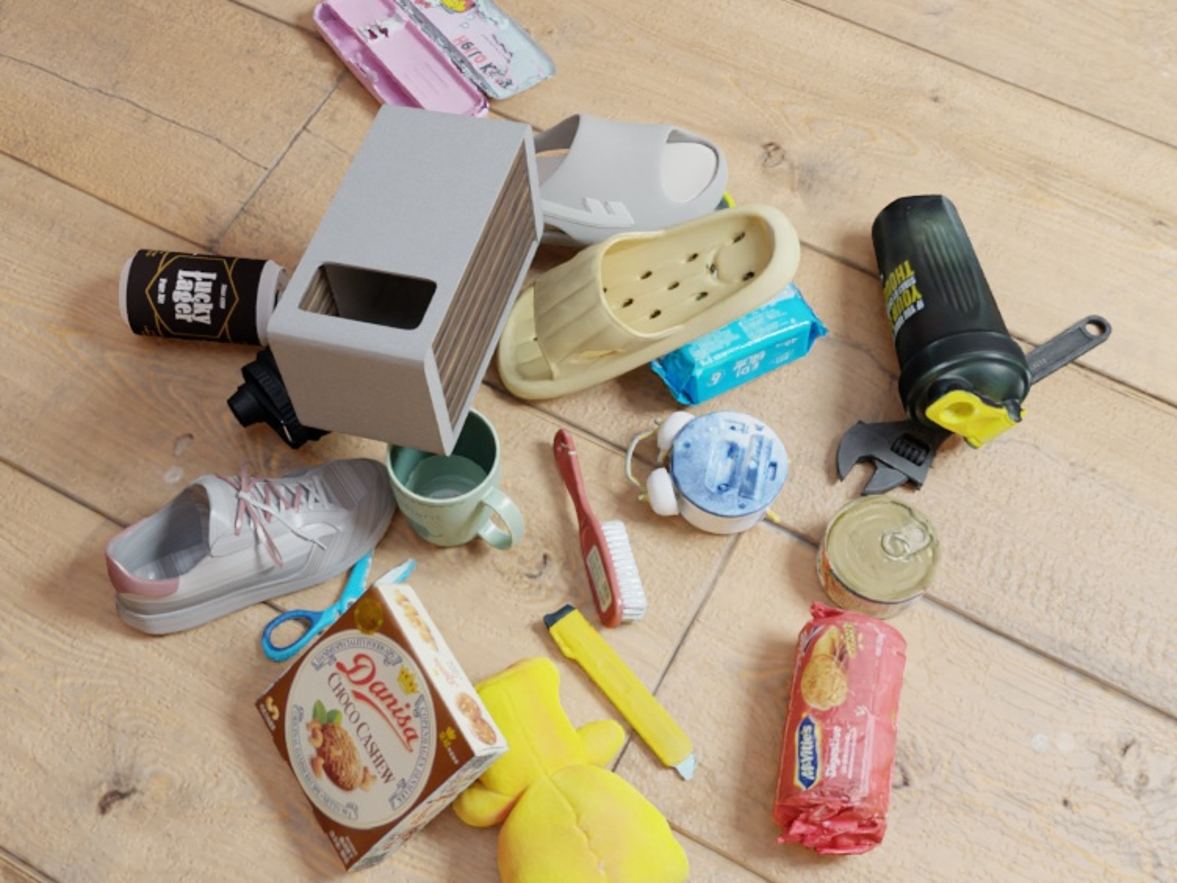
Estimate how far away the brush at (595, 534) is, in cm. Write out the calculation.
Edge pixels: (566, 431), (624, 624)
True size across the line of sight: about 15.6 cm
Apparent size = sqrt((624 - 566)^2 + (624 - 431)^2) = 202 px
Focal length: about 1440 px
Depth = focal length * true size / apparent size = 1440 * 15.6 / 202 = 111.2 cm
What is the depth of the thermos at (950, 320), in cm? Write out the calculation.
Edge pixels: (931, 195), (976, 445)
True size across the line of sight: about 20.0 cm
Apparent size = sqrt((976 - 931)^2 + (445 - 195)^2) = 254 px
Depth = focal length * true size / apparent size = 1440 * 20.0 / 254 = 113.4 cm
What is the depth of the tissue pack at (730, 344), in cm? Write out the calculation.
Edge pixels: (670, 390), (814, 311)
True size across the line of sight: about 13.3 cm
Apparent size = sqrt((814 - 670)^2 + (390 - 311)^2) = 164 px
Depth = focal length * true size / apparent size = 1440 * 13.3 / 164 = 116.8 cm
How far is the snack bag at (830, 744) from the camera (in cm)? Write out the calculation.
Edge pixels: (854, 611), (825, 854)
True size across the line of sight: about 17.1 cm
Apparent size = sqrt((854 - 825)^2 + (854 - 611)^2) = 245 px
Depth = focal length * true size / apparent size = 1440 * 17.1 / 245 = 100.5 cm
